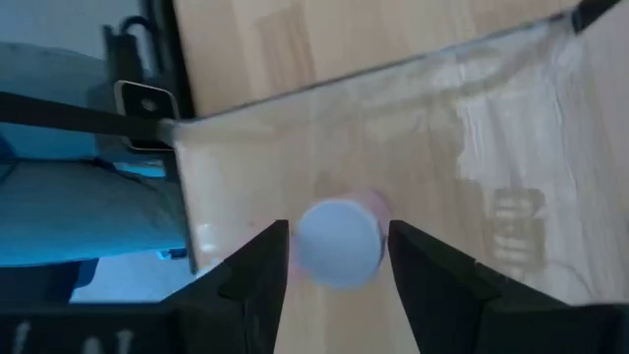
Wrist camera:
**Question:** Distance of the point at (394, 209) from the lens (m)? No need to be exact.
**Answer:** 0.15

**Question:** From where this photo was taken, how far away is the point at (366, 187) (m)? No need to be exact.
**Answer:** 0.15

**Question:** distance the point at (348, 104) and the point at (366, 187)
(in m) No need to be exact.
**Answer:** 0.04

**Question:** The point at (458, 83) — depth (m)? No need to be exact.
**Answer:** 0.14

